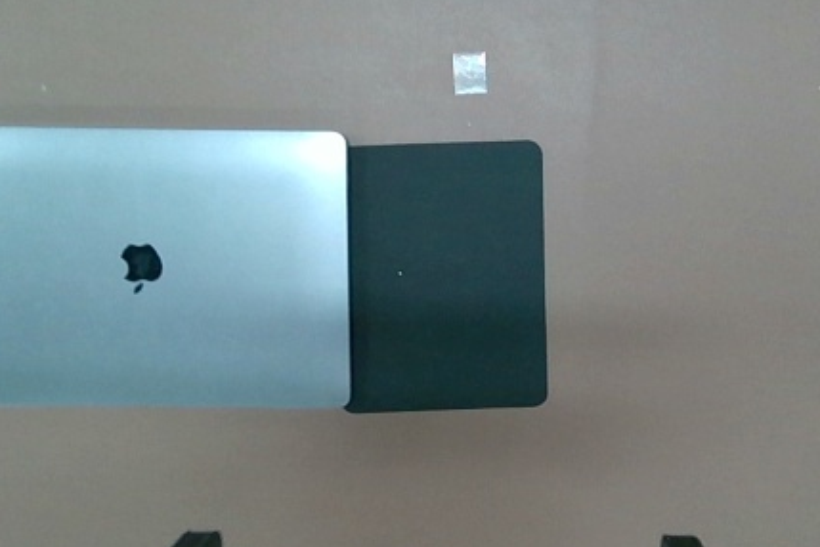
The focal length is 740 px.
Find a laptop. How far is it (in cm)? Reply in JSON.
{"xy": [163, 268], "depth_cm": 55.0}
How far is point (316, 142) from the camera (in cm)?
54.1
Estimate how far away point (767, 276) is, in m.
0.576
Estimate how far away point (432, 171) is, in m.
0.556
